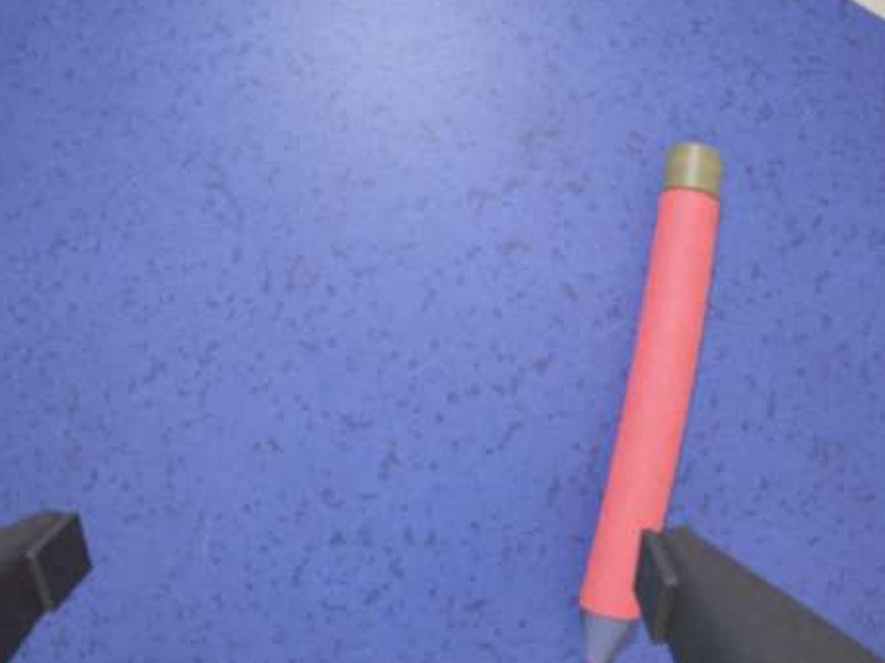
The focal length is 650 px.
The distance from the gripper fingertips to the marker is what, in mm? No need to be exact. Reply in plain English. The marker lies roughly 84 mm from the fingertips.
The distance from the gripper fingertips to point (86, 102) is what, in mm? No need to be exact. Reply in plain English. Point (86, 102) lies roughly 168 mm from the fingertips.
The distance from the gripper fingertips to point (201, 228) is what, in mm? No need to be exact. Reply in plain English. Point (201, 228) lies roughly 110 mm from the fingertips.
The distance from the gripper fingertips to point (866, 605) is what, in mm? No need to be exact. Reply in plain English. Point (866, 605) lies roughly 155 mm from the fingertips.
